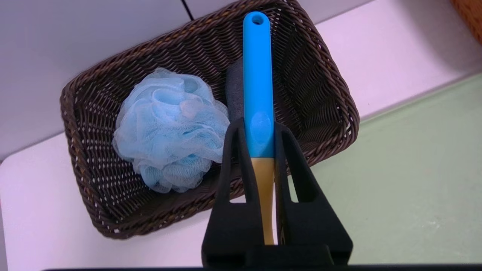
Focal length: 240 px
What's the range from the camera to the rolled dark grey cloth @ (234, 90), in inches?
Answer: 12.1 inches
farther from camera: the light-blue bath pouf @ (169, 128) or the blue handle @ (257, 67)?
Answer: the light-blue bath pouf
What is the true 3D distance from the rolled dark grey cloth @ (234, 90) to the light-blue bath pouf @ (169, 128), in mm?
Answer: 104 millimeters
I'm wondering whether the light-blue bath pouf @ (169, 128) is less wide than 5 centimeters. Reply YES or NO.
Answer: NO
